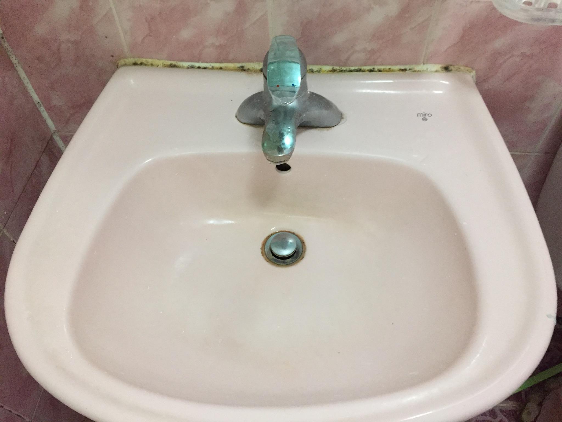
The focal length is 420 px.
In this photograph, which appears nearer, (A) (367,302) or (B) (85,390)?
(B) (85,390)

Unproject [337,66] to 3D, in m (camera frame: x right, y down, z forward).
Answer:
(0.08, -0.20, 0.56)

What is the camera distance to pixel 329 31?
1.71ft

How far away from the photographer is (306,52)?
0.55m

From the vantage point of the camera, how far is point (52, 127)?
0.67 meters

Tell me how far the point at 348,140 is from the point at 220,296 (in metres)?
0.24

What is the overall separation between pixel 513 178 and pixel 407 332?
20cm

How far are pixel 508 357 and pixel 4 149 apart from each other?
2.12 ft

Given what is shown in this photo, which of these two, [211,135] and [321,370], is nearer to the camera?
[321,370]

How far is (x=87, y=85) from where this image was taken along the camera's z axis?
617 millimetres

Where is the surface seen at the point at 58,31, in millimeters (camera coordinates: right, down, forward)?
(-295, -238, 551)

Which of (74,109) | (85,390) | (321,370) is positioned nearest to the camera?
(85,390)

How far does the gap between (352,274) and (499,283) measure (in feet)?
0.60

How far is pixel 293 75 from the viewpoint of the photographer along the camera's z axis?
1.31 feet

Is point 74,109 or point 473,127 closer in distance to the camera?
point 473,127

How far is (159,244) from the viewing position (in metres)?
0.53

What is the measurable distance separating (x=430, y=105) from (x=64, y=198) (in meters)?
0.45

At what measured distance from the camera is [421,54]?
21.2 inches

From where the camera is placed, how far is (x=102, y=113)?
534 mm

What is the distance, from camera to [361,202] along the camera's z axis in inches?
21.3

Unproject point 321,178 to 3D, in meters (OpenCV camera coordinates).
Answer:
(0.05, -0.04, 0.53)

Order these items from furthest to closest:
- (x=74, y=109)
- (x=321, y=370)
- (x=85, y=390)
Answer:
(x=74, y=109)
(x=321, y=370)
(x=85, y=390)

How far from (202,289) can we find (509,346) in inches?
13.0
